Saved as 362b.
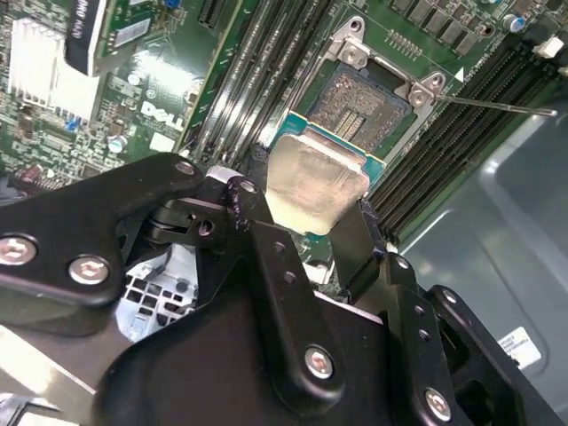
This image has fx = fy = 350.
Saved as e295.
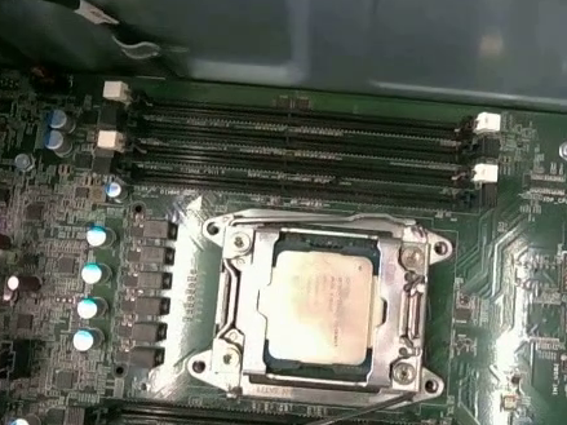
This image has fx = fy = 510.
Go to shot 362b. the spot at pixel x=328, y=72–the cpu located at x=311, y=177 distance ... 0.082 m
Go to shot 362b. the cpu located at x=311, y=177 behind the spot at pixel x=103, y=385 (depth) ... 0.091 m
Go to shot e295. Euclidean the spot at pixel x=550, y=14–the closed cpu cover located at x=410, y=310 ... 0.113 m
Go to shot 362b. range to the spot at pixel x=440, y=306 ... 0.107 m
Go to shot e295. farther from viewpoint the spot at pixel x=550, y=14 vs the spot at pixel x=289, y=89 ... the spot at pixel x=289, y=89
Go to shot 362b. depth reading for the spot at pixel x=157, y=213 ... 0.097 m
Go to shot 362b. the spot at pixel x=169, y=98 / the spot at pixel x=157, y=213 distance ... 0.131 m
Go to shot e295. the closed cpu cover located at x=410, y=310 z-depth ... 0.198 m
